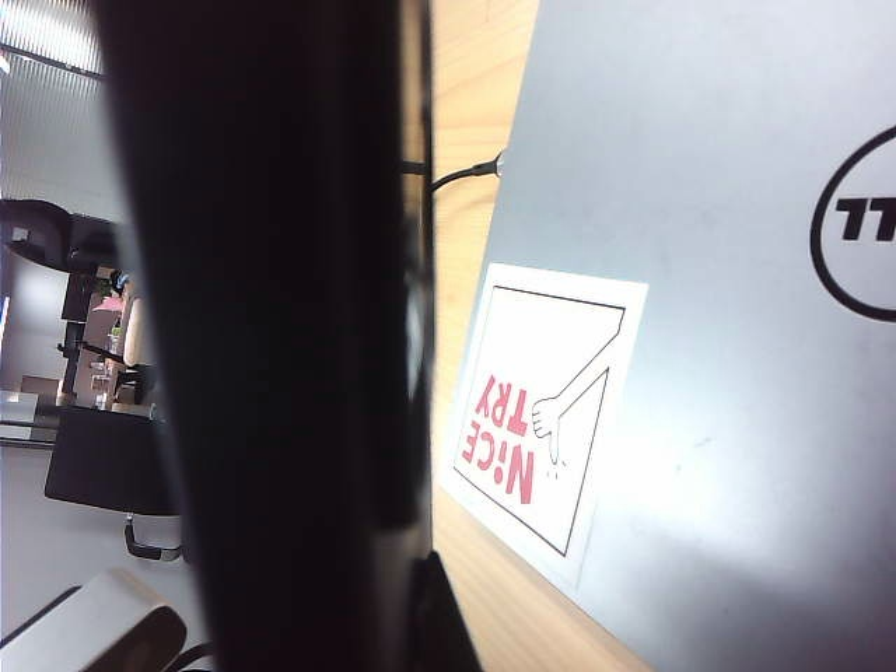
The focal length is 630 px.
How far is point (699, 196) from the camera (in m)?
0.169
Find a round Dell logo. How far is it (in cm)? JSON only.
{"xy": [854, 223], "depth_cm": 13.2}
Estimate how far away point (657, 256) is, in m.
0.179
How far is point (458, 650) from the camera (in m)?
0.076
